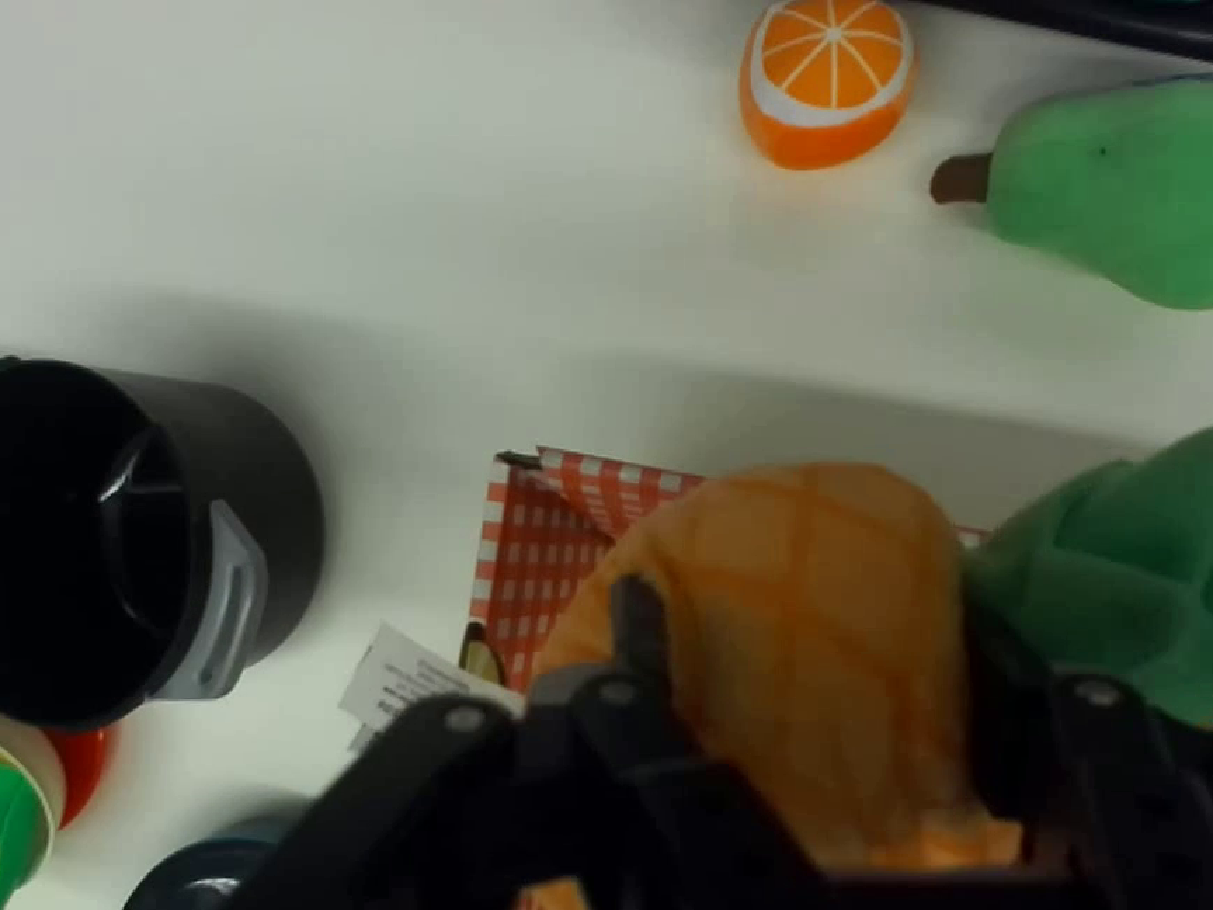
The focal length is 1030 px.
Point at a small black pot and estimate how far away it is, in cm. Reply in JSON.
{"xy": [104, 489], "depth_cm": 39.1}
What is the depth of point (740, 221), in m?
0.36
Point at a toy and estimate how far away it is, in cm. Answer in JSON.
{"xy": [1133, 180], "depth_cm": 28.9}
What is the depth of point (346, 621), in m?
0.39
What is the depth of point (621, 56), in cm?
36.6
